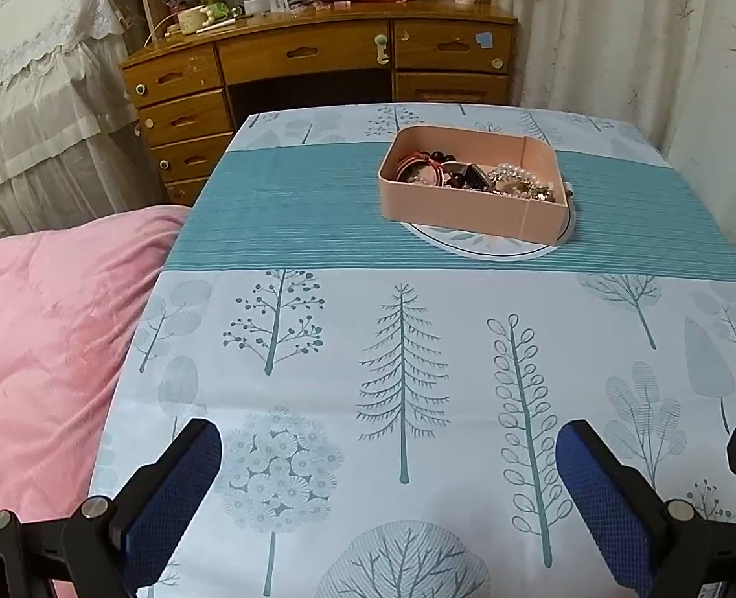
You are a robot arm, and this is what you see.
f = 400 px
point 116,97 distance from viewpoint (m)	1.026
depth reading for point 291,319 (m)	0.319
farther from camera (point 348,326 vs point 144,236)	point 144,236
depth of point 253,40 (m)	0.913
